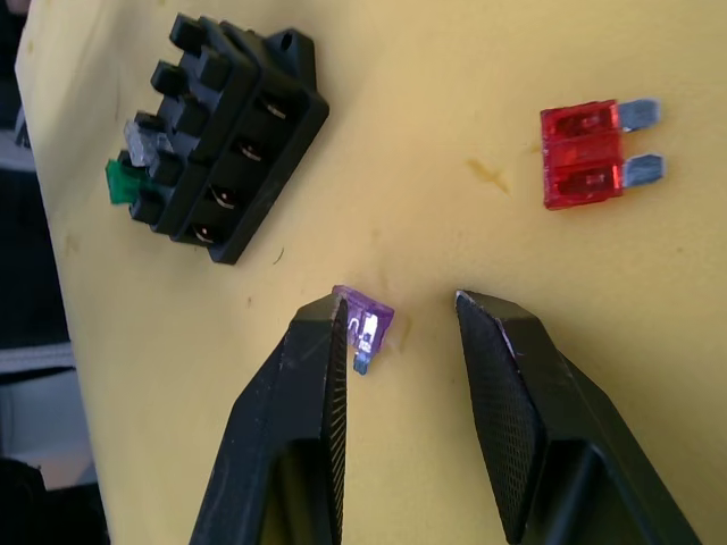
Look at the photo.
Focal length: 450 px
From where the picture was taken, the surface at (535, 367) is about 6.8 cm away.
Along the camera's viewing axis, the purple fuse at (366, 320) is 10.7 cm out.
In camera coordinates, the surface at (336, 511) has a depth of 6.7 cm.
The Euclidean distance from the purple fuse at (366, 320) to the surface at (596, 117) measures 6.4 cm.
